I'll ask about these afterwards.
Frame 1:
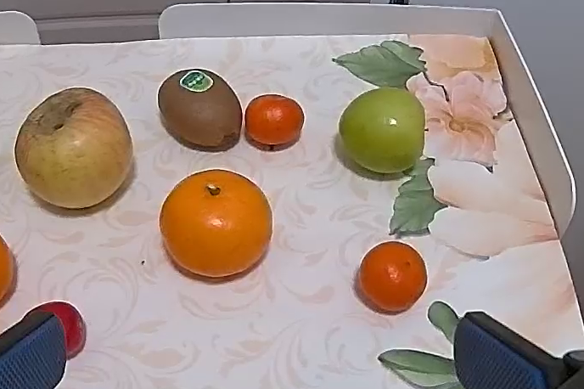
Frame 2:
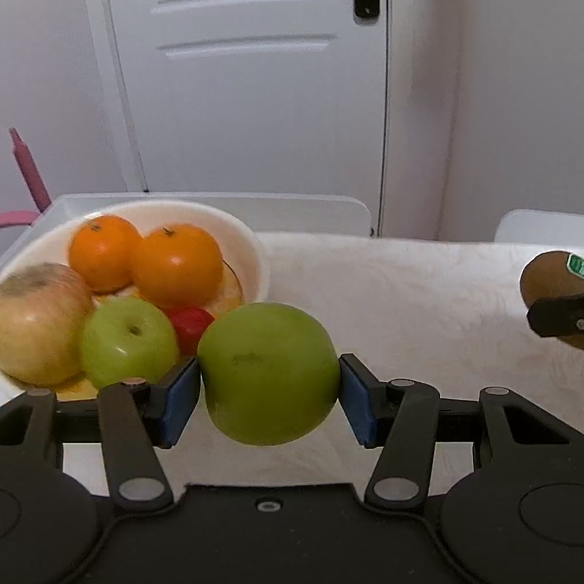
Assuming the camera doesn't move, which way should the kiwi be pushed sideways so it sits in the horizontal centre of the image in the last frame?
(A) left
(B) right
(A) left
